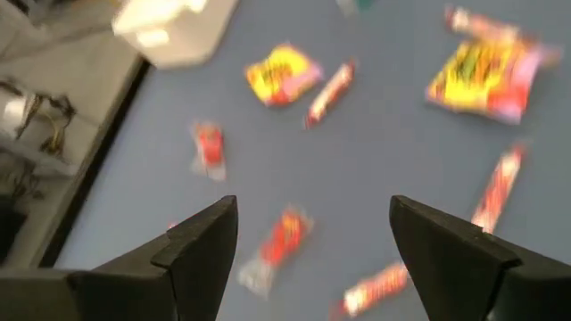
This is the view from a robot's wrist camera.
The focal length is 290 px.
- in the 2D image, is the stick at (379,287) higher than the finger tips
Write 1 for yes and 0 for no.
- 0
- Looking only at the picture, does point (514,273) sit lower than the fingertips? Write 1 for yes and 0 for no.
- 1
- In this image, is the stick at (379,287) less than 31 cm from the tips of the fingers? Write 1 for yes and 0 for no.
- 1
